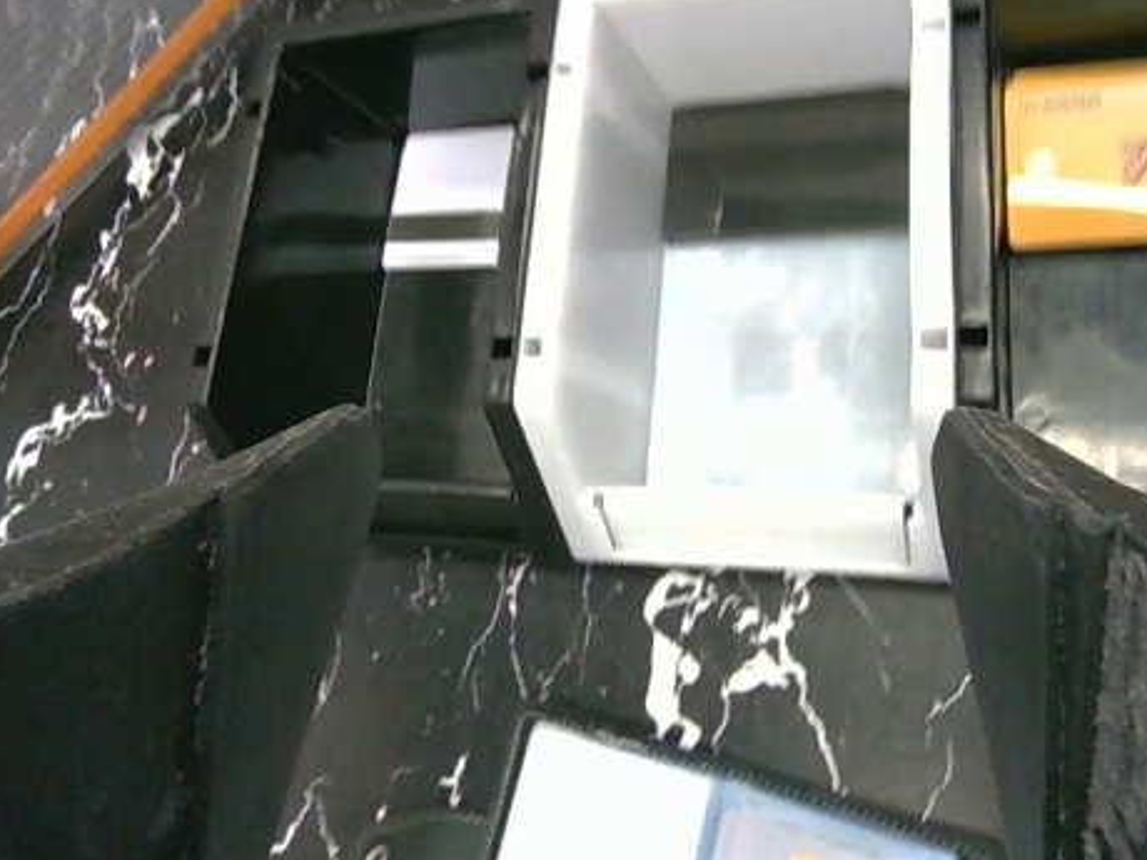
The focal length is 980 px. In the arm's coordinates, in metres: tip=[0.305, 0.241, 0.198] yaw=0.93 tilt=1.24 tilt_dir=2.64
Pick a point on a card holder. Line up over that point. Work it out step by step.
Card holder: pixel (432, 856)
Going straight down, the gripper lands at: (848, 527)
Gap right in the picture ≈ -0.156 m
Gap up in the picture ≈ -0.097 m
Picture right, in the arm's axes = (cos(yaw), sin(yaw)) = (cos(0.93), sin(0.93)) = (0.598, 0.802)
Picture up, in the arm's axes = (-sin(yaw), cos(yaw)) = (-0.802, 0.598)
Move = gap right × picture right + gap up × picture up = -0.156 × (0.598, 0.802) + (-0.097) × (-0.802, 0.598) = (-0.015, -0.183) m
Goal = tip + move = (0.305, 0.241) + (-0.015, -0.183) = (0.290, 0.058) m
Distance to move = √((-0.015)² + (-0.183)²) = 0.184 m
Lined up to begin with (within 0.02 m)? 0.184 ≥ 0.02, so no
